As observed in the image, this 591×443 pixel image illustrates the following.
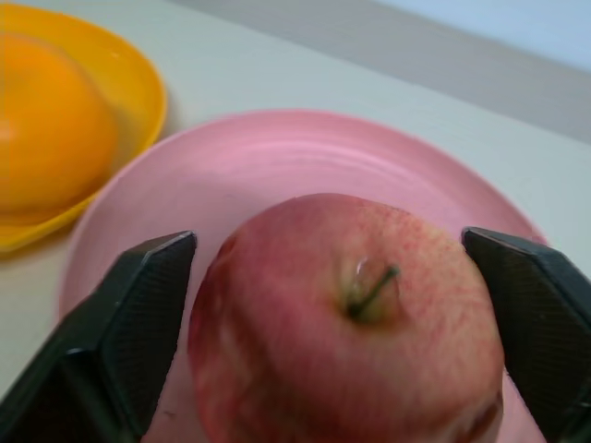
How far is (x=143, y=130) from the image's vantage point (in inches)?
7.28

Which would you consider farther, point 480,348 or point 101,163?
point 101,163

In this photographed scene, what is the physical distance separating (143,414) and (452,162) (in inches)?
7.41

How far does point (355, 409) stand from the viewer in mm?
61

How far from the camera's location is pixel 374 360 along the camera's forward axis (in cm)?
6.4

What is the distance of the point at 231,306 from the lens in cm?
7.4

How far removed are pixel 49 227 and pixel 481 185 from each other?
198 millimetres

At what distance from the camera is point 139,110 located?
19.4 centimetres

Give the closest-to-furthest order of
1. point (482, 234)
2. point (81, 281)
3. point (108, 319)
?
point (108, 319) → point (482, 234) → point (81, 281)

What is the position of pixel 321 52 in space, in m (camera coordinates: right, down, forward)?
(0.026, -0.145, 0.313)

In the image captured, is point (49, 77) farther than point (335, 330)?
Yes

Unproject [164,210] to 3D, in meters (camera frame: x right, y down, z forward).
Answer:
(-0.054, -0.004, 0.154)

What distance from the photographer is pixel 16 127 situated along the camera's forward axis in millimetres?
119

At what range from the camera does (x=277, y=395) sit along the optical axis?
6.3cm

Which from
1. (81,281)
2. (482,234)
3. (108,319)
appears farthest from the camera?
(81,281)

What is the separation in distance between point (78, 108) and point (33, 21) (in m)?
0.13

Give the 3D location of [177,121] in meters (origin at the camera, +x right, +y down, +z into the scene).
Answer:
(-0.065, -0.057, 0.209)

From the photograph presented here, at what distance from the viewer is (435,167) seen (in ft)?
0.66

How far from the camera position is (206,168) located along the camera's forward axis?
17.5cm

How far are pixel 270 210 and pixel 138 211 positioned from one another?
3.27 inches

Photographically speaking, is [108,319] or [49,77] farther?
[49,77]

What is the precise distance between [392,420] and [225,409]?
0.03 metres

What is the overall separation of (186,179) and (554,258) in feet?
0.46
